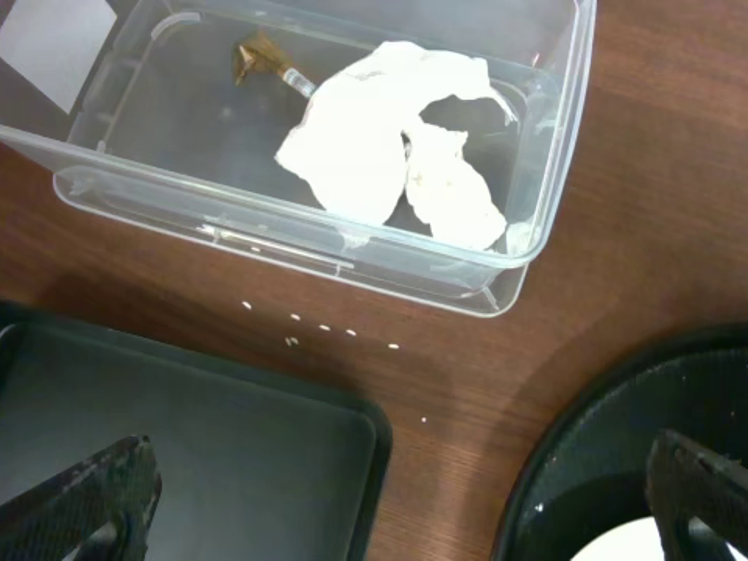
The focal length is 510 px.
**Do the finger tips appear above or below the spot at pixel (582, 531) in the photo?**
Above.

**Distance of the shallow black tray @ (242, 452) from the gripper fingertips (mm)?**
~247 millimeters.

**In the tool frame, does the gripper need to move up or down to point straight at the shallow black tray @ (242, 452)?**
Down.

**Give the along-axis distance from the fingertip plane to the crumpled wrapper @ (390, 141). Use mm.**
~257 millimeters.

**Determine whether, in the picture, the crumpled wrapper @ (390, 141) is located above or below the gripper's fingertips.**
Above.

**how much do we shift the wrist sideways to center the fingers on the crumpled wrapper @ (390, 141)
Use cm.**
Left 1.0 centimeters.

